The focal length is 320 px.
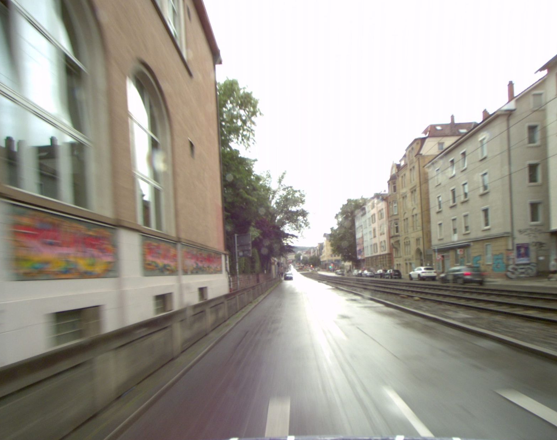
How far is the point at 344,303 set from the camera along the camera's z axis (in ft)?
46.5

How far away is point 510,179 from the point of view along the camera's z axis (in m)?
28.3

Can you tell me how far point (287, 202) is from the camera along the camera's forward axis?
45987mm

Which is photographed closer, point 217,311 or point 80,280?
point 80,280

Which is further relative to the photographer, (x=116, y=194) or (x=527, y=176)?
(x=527, y=176)

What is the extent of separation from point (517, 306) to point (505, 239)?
21.1 metres

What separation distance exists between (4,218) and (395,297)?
1498 cm

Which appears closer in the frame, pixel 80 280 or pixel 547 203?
pixel 80 280

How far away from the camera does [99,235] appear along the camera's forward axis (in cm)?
735

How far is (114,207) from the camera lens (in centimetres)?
808

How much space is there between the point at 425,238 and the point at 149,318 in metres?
43.3

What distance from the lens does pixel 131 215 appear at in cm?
879

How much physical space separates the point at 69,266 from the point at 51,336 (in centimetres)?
132

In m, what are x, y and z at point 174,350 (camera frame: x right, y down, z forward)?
(-1.77, 2.20, 5.24)

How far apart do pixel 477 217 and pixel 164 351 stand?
34.9 meters

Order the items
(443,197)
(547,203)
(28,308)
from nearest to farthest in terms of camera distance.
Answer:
(28,308), (547,203), (443,197)

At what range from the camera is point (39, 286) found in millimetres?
5440

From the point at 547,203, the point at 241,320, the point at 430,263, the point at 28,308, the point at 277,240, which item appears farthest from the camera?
the point at 277,240

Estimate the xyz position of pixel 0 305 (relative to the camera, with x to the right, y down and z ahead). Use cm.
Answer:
(-390, 123, 456)

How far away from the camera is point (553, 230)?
24.7 metres

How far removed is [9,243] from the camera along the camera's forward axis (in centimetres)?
501

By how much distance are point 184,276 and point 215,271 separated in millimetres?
5049

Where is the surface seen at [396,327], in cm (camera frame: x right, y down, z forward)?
(314, 284, 807)
